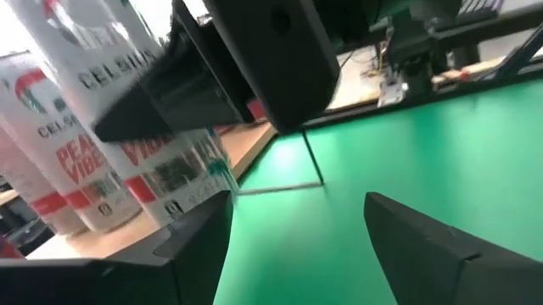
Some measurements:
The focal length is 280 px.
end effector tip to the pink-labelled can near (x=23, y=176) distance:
26 cm
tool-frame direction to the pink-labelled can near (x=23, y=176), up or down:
Down
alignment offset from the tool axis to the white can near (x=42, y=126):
Left 19 cm, up 1 cm
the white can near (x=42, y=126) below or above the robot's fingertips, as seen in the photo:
Above
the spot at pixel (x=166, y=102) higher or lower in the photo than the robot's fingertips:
Higher
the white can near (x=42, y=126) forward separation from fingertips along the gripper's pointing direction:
10 cm
